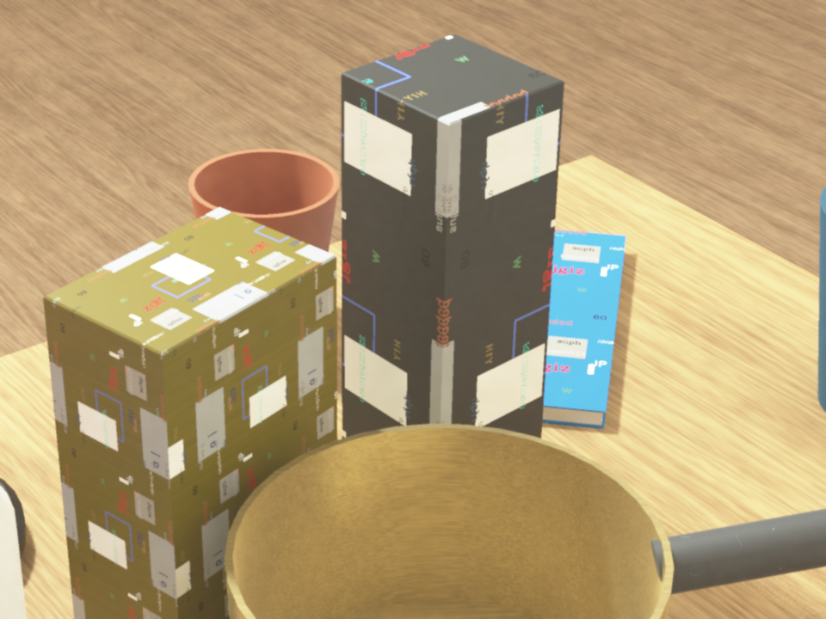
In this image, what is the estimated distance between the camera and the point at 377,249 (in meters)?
0.825

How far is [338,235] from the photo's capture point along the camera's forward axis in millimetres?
3061

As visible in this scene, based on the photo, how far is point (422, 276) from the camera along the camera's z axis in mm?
807

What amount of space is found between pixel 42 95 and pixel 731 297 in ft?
8.604

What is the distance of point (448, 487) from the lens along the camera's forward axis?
2.618ft

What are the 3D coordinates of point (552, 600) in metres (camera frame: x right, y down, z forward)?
(0.060, 0.125, 0.808)

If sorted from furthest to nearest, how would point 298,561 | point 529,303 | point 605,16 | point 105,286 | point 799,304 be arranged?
point 605,16 > point 799,304 > point 529,303 > point 298,561 > point 105,286

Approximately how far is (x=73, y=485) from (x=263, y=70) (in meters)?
2.911

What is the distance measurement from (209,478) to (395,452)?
0.085 m

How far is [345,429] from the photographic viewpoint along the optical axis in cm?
89.4

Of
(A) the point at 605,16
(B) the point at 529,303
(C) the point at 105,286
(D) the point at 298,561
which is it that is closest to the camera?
(C) the point at 105,286

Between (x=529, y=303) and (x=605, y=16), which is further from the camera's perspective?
(x=605, y=16)

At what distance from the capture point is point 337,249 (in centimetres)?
110.9

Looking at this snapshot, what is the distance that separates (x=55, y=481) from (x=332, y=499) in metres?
0.186

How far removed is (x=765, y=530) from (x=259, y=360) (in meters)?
0.208

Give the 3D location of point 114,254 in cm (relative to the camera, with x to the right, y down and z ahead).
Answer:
(-47.6, -8.9, 299.6)

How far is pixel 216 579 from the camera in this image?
2.530 ft

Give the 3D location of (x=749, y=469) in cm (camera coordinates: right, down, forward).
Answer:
(16.6, 7.9, 92.5)

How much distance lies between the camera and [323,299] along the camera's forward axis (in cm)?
76.4

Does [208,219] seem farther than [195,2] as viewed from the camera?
No

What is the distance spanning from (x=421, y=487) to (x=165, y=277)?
145 mm

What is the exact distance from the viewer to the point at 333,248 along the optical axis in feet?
3.641

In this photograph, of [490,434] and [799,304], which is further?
[799,304]
